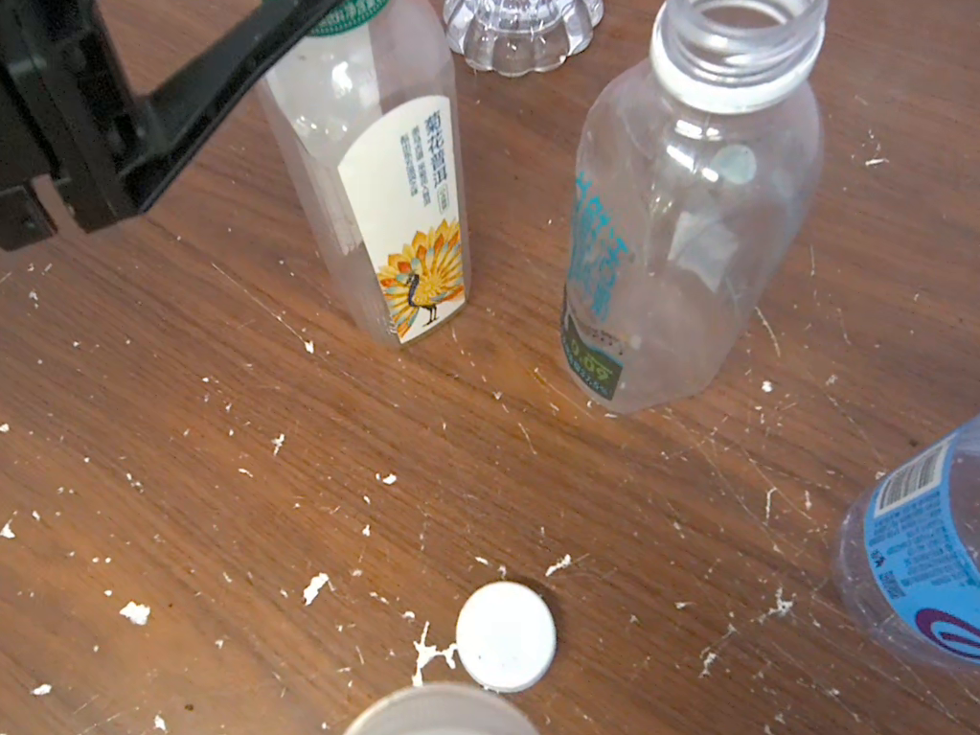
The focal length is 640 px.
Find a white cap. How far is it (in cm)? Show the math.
Position in the image: (508, 627)
Edges: (456, 636), (556, 636)
Size in pixels = 556 - 456 = 100 px
Actual size ≈ 4.1 cm
Distance from the camera = focal length · actual size / size in pixels = 640 · 4.1 / 100 = 26.2 cm
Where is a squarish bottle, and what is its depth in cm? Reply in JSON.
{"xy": [699, 160], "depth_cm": 17.9}
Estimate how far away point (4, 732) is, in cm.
28.2
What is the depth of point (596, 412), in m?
0.305
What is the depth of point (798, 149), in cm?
18.2
